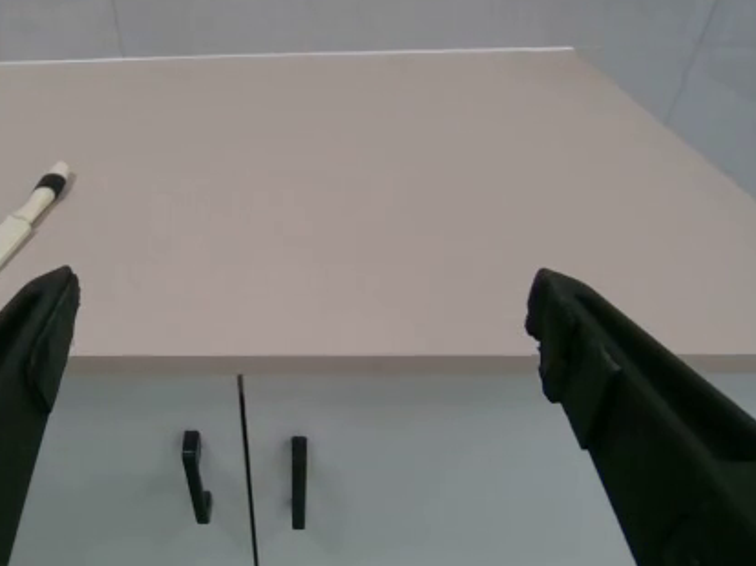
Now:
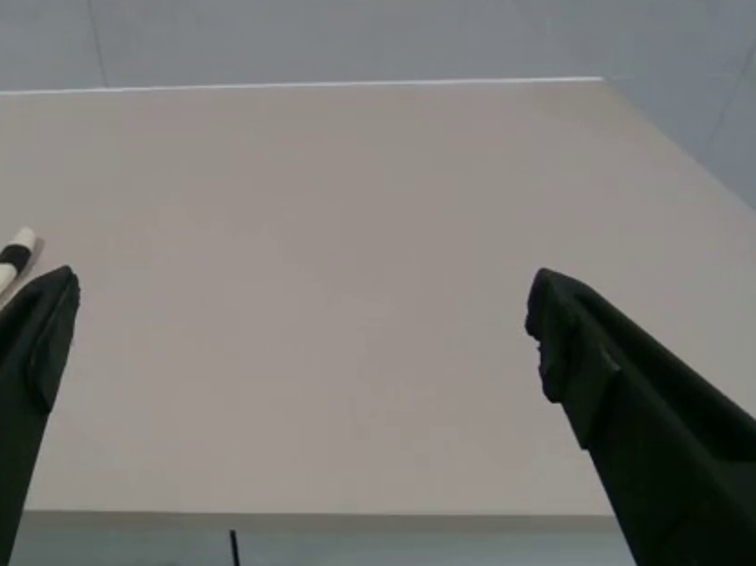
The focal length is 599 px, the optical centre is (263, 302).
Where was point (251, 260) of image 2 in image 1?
[257, 186]
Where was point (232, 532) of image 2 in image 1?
[240, 375]
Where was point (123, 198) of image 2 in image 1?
[144, 141]
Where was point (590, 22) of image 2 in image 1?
out of view
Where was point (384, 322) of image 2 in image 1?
[371, 229]
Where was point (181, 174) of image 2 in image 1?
[195, 123]
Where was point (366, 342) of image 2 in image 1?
[355, 243]
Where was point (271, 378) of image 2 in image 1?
[275, 268]
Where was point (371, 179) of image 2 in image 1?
[362, 127]
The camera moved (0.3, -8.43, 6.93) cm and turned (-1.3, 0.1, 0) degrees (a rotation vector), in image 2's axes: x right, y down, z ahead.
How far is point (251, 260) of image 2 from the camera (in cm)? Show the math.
In image 1: (257, 186)
Lens distortion: small
Corrected for the turn = (257, 186) rotated by (1.3, -0.1, 0) degrees = (256, 172)
Disparity in y = 172 - 260 = -88 px
Pixels from centre = 172 - 302 = -130 px
Depth = (focal length × move down - pixels from centre × move ahead) / disparity = (599 × (-8.43) - (-130) × 6.93) / (-88) = (-5049.57 - (-900.9)) / (-88) = -4148.67 / (-88) = 47.1 cm
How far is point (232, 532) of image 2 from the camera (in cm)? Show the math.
In image 1: (240, 375)
Lens distortion: small
Corrected for the turn = (240, 375) rotated by (1.3, -0.1, 0) degrees = (239, 361)
Disparity in y = 361 - 532 = -171 px
Pixels from centre = 361 - 302 = 59 px
Depth = (focal length × move down - pixels from centre × move ahead) / disparity = (599 × (-8.43) - 59 × 6.93) / (-171) = (-5049.57 - 408.87) / (-171) = -5458.44 / (-171) = 31.9 cm
